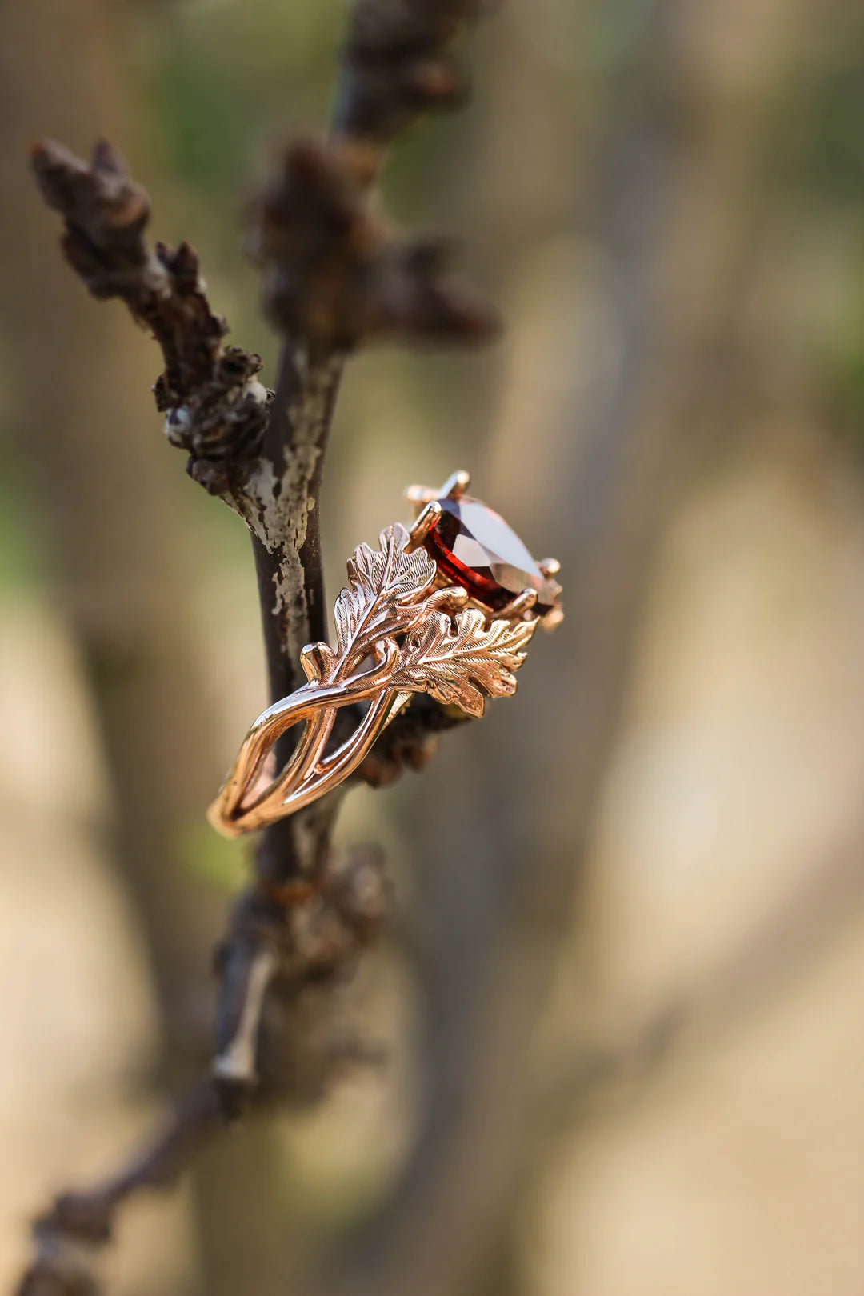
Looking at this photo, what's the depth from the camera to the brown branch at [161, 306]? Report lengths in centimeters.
Close to 6.8 centimetres.
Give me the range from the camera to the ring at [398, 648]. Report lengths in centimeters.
It's 7.9 centimetres away.
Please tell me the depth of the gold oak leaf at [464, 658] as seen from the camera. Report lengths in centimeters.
Roughly 8.0 centimetres from the viewpoint.
